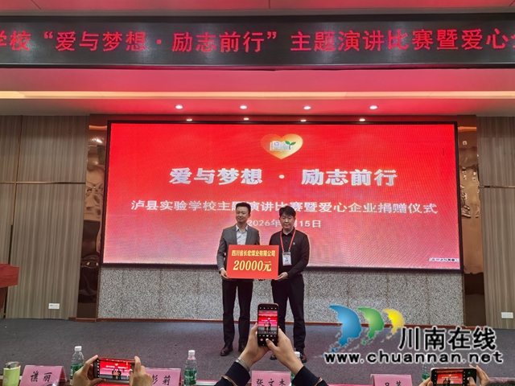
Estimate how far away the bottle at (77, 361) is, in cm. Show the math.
Edges: (76, 345), (71, 382)
Real span: about 19.1 cm
Span in pixels = sqrt((76 - 71)^2 + (382 - 345)^2) = 37 px
Focal length: about 400 px
Depth = focal length * real span / span in pixels = 400 * 19.1 / 37 = 206.5 cm
